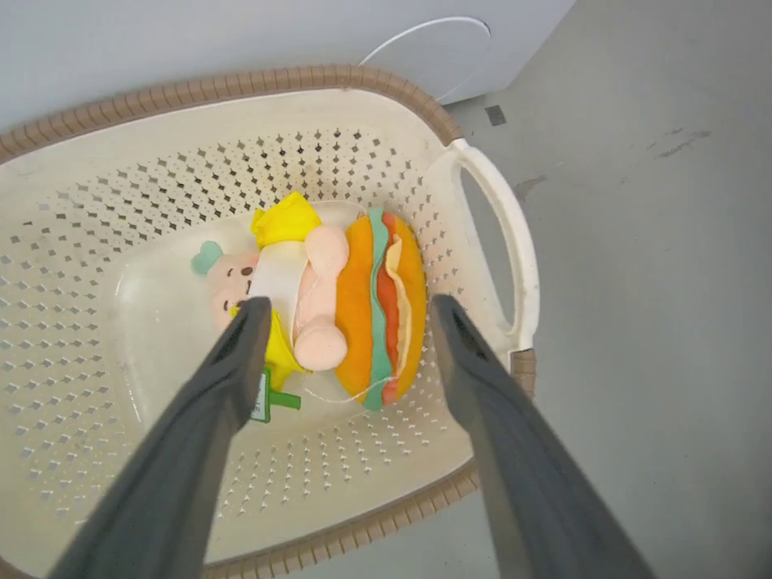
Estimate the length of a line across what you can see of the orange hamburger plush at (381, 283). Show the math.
Physical size ≈ 14.1 cm
Endpoints: (374, 409), (386, 212)
Apparent size = √((386 − 374)² + (409 − 212)²) = 197 px
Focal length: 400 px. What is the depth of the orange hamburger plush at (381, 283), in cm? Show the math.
Distance = focal length × physical size / apparent size = 400 × 14.1 / 197 = 28.6 cm
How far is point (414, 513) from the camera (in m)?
0.185
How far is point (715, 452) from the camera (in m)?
0.358
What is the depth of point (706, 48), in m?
0.428
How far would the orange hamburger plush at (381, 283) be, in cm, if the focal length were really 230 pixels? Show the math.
Distance = focal length × physical size / apparent size = 230 × 14.1 / 197 = 16.5 cm
